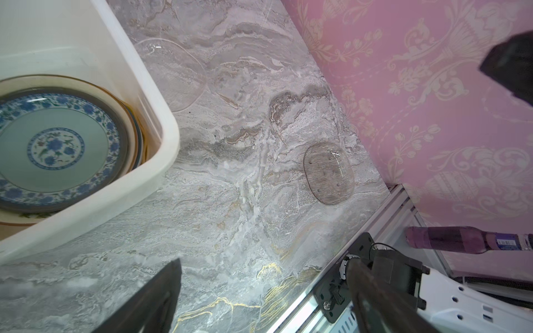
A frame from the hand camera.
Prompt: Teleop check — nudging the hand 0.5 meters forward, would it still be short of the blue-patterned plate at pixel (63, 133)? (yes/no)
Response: no

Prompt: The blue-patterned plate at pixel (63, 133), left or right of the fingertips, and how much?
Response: Approximately 10.4 inches to the left.

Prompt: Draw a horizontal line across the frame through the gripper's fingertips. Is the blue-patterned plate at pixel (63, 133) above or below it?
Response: In the frame, the blue-patterned plate at pixel (63, 133) is above the gripper's fingertips.

